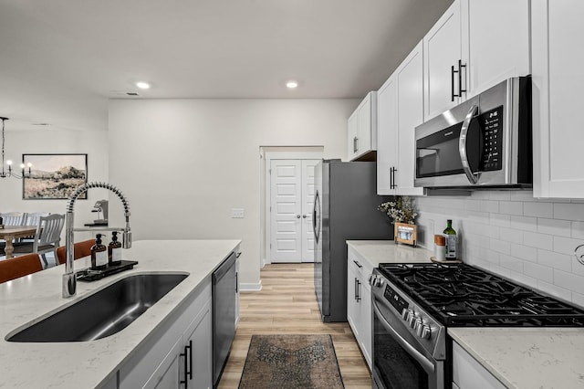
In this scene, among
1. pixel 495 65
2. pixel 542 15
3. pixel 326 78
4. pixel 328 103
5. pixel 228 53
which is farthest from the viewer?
pixel 328 103

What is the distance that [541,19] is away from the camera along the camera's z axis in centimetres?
101

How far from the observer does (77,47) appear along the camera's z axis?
2766mm

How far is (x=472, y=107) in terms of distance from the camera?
4.34 feet

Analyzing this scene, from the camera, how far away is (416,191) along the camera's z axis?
2.16 metres

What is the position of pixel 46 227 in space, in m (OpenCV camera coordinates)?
(-3.92, 0.53, 4.87)

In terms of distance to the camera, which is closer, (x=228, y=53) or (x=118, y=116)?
(x=228, y=53)

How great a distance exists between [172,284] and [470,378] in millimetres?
1488

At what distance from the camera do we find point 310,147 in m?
4.28

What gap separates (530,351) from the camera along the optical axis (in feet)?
2.95

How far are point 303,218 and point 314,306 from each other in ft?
7.86

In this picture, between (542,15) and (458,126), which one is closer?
(542,15)

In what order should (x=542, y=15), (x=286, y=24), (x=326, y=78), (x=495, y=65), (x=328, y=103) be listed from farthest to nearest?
(x=328, y=103), (x=326, y=78), (x=286, y=24), (x=495, y=65), (x=542, y=15)

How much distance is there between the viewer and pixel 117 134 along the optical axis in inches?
166

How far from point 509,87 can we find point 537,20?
0.21 metres

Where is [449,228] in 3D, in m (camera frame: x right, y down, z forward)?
(1.07, 0.23, 2.07)

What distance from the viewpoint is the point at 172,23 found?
2.36 m

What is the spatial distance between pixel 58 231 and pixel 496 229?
6.16 meters

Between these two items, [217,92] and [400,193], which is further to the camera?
[217,92]

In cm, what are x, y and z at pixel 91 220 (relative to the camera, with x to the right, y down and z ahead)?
(-402, 52, 614)

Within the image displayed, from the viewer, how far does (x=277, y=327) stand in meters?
3.05

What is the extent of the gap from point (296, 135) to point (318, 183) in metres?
1.01

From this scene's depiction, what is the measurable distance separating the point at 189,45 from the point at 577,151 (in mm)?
2794
